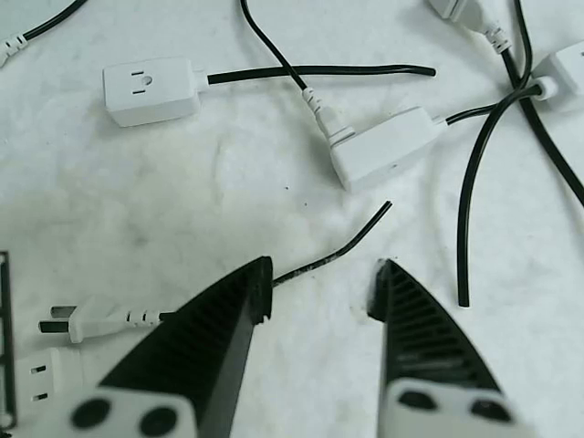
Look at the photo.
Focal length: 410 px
The width of the plug at (155, 90) is 1.3 inches.
The plug at (155, 90) lies at roughly 9.1 inches from the camera.
The longest measurement of the plug at (155, 90) is around 2.3 inches.
